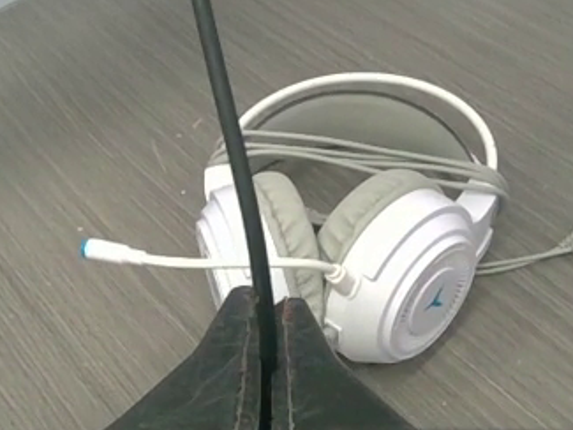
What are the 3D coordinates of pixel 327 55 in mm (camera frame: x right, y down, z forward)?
(32, -126, 603)

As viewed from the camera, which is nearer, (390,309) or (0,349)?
(390,309)

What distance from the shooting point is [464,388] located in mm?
418

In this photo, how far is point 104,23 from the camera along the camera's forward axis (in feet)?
2.151

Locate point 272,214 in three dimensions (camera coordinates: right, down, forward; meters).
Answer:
(-0.007, 0.000, 0.376)

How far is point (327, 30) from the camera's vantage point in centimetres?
62.2

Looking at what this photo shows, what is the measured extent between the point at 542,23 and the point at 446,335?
298 millimetres

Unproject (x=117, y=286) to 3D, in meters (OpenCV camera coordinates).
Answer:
(-0.107, 0.045, 0.482)

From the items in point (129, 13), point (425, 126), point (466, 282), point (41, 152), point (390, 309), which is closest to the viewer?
point (390, 309)

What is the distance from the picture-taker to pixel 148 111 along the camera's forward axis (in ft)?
1.901

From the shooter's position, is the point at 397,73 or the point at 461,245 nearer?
the point at 461,245

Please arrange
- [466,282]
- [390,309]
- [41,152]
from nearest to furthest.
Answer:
[390,309], [466,282], [41,152]

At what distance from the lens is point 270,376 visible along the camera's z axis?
10.2cm

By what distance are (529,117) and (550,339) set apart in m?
0.180

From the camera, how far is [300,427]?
8.2cm

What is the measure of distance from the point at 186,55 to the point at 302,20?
0.332ft

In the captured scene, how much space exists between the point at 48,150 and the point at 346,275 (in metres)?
0.299

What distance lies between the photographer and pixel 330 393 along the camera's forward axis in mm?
93

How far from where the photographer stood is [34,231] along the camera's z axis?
1.694ft

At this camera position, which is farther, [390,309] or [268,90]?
[268,90]

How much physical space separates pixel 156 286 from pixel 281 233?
0.138 meters

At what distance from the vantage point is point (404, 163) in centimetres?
44.6

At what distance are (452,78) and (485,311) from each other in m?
0.204
